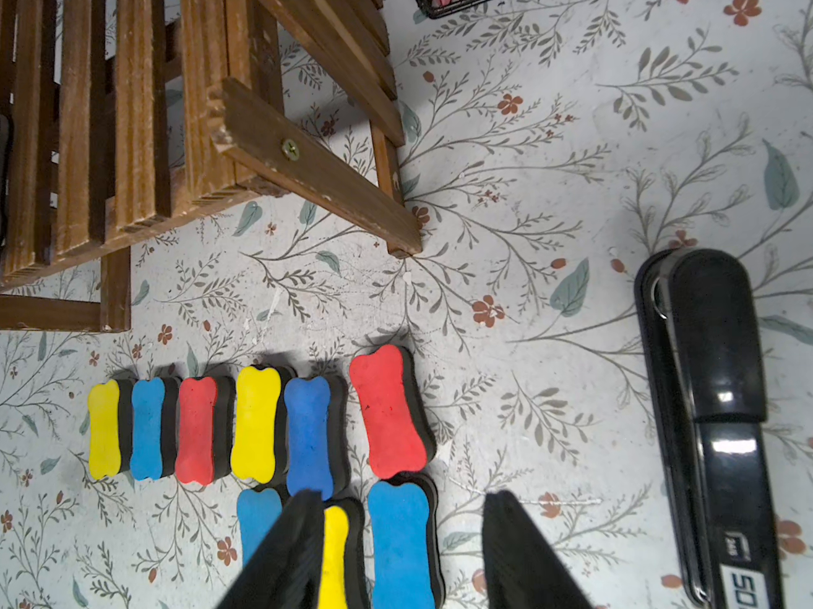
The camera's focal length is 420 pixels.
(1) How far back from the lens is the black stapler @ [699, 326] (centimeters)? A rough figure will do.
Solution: 17cm
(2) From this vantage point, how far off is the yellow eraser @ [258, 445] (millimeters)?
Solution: 290mm
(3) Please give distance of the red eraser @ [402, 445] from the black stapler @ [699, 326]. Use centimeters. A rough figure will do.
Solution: 16cm
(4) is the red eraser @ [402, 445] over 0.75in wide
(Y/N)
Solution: Y
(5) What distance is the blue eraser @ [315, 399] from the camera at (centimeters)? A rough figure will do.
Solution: 28cm
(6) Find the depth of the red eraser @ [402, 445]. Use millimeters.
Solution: 249mm
